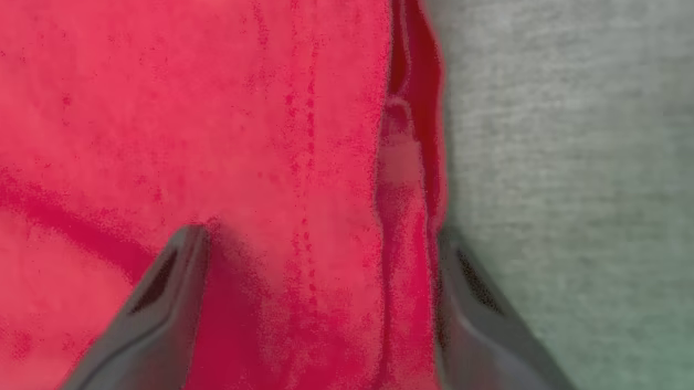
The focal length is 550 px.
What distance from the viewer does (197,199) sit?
0.108 m

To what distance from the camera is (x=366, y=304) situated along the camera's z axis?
0.095 m

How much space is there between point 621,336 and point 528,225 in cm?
2.2

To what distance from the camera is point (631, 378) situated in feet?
0.286

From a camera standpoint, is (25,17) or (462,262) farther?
(25,17)

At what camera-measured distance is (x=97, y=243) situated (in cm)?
11.6

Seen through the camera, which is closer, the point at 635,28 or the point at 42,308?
the point at 635,28

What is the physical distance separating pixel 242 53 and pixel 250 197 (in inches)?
1.05

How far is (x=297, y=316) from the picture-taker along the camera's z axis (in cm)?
10.2

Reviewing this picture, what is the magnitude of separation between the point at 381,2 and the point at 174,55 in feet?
0.144

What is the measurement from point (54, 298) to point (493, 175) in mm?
102

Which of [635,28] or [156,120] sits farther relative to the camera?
[156,120]

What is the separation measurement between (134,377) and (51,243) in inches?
2.55

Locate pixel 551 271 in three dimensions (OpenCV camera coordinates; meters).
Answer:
(0.033, 0.012, 0.090)

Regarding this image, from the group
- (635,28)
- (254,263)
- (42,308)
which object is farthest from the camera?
(42,308)

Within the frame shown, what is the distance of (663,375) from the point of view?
86 mm

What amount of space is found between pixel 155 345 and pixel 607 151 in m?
0.074

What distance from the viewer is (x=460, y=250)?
3.65 inches

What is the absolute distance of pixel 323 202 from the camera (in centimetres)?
9.6

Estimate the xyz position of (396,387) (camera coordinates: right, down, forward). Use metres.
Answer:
(0.009, 0.035, 0.099)

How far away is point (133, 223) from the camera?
0.376ft

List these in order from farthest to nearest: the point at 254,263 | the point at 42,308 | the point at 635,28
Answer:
the point at 42,308 → the point at 254,263 → the point at 635,28

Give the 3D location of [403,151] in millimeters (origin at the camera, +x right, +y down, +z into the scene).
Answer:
(9, -7, 93)
